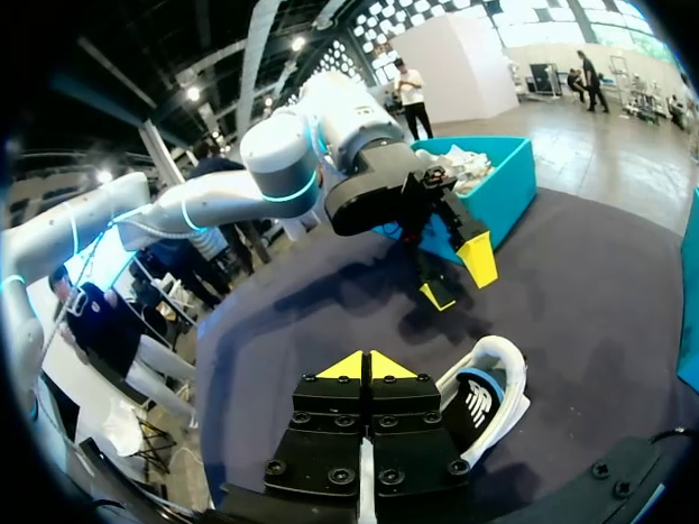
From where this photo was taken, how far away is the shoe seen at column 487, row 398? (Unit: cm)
About 15.9 centimeters
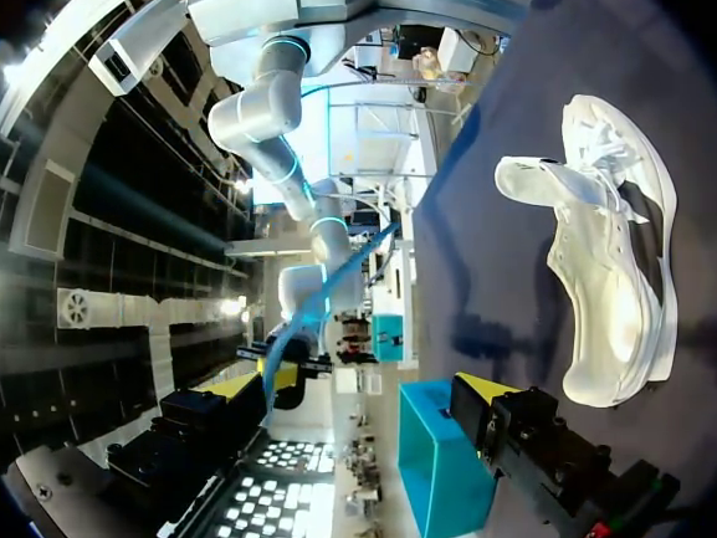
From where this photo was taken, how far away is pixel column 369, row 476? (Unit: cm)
About 561.8 centimeters
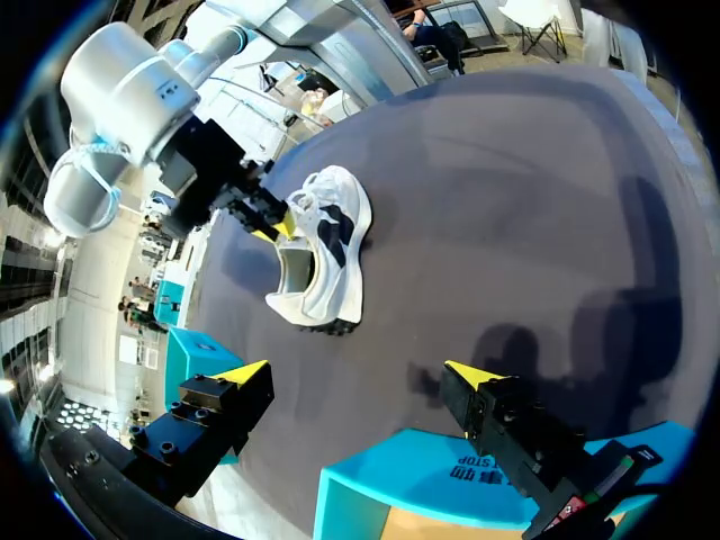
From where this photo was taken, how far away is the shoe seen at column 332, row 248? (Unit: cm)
About 31.0 centimeters
